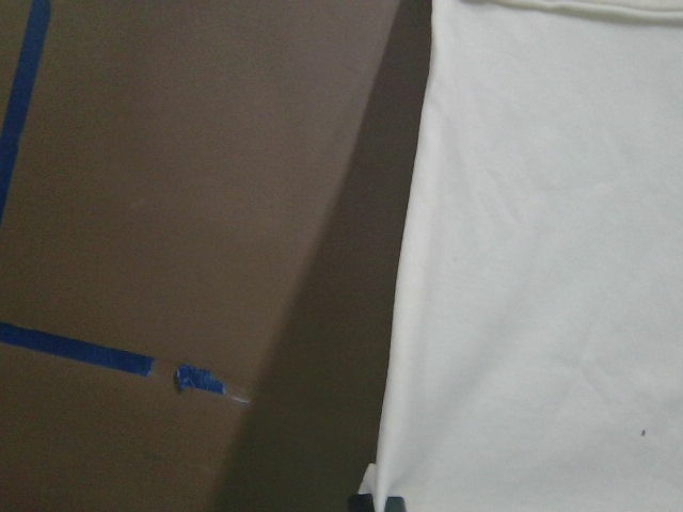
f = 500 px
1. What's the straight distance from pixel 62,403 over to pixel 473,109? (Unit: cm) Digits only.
24.0
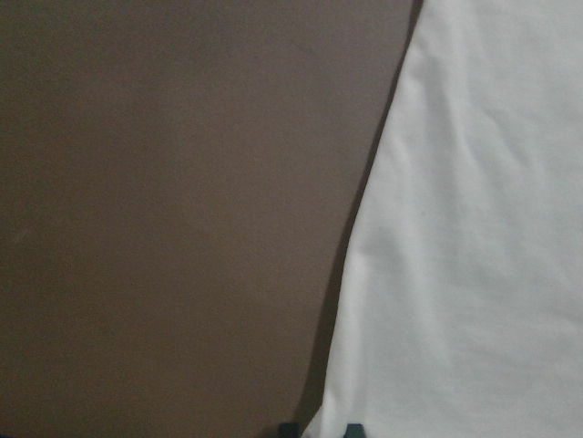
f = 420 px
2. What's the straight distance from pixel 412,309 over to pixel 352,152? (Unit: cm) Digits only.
6.2
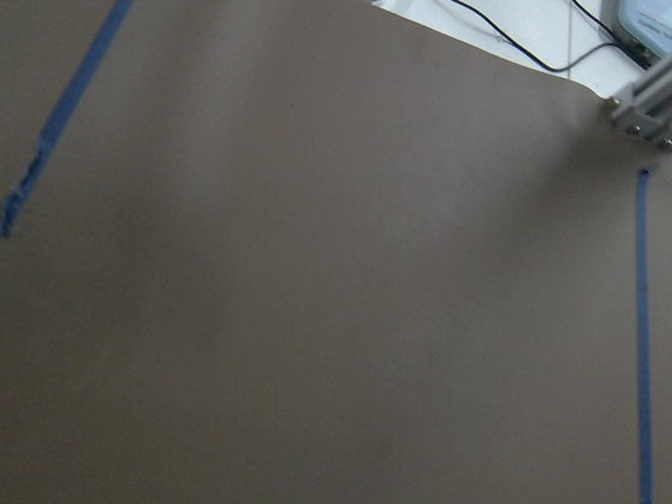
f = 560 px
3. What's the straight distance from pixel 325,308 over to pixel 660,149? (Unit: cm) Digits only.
32.8
